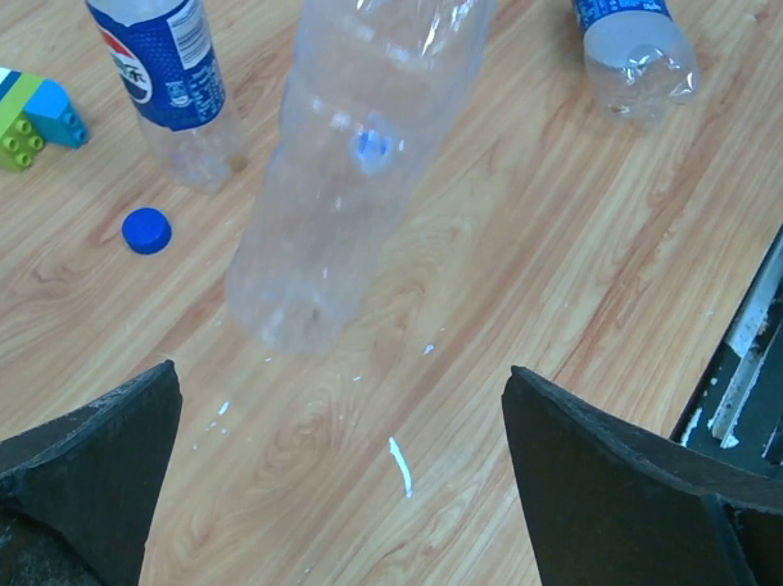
**Which side of the blue cap seen at 146,227 do I nudge, left or right, so it ends up closer to the middle of the image?**
Left.

**If this photo were placed immediately to the right of another photo, would the blue cap seen at 146,227 be closer to the join than to this photo's outer edge?**
Yes.

**Measured horizontally, which side edge of the photo is a longer distance from the bottle seen at 154,31: left or right?**
Right.

